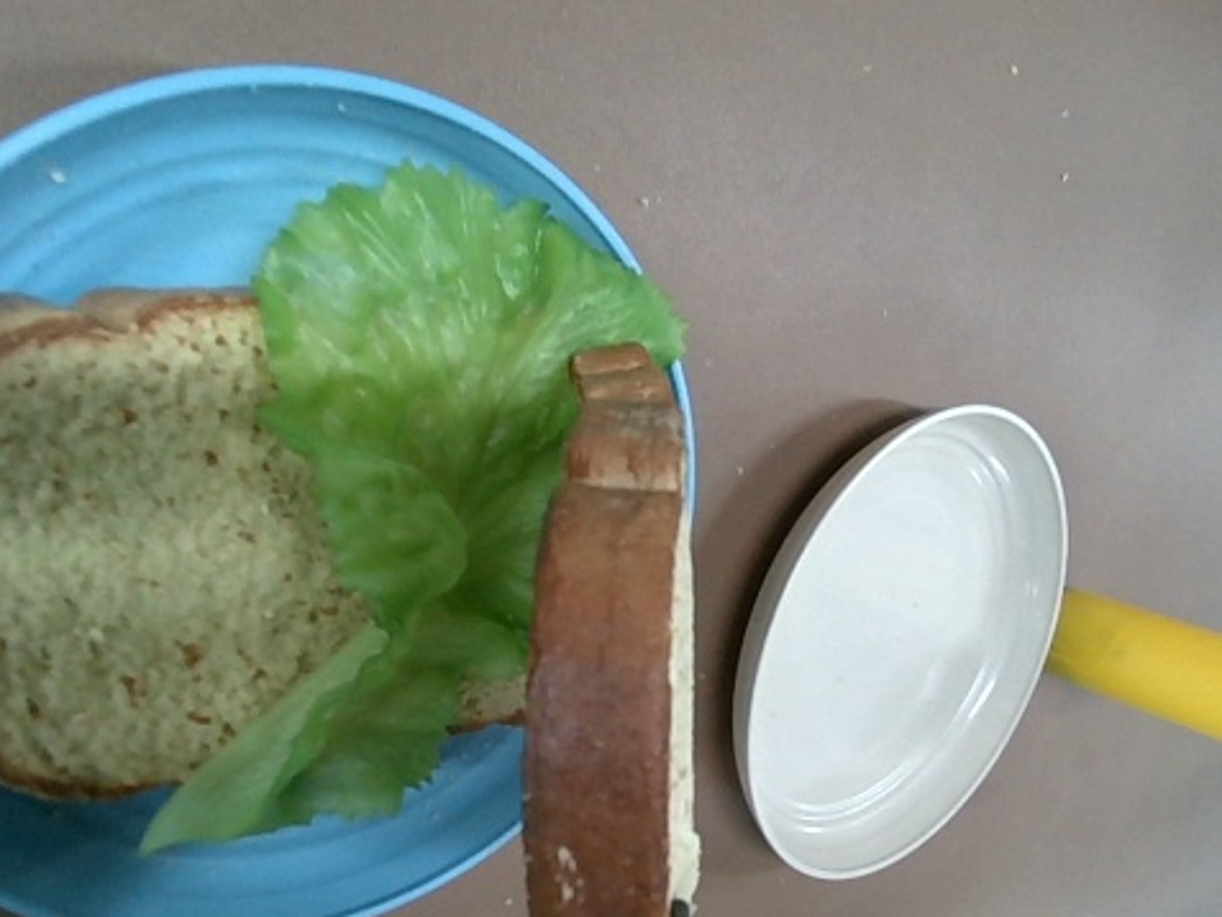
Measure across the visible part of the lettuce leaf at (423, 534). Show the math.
Real size ≈ 14.4 cm
Opposite edges: (368, 815), (493, 189)
Size in the image = sqrt((493 - 368)^2 + (815 - 189)^2) = 638 px
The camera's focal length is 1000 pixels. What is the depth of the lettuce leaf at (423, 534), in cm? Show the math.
Distance from the camera = focal length * real size / size in the image = 1000 * 14.4 / 638 = 22.6 cm
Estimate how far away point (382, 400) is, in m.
0.208
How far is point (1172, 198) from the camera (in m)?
0.474
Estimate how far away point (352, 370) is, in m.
0.205
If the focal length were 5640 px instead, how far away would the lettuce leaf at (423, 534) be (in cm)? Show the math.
Distance from the camera = focal length * real size / size in the image = 5640 * 14.4 / 638 = 127.3 cm
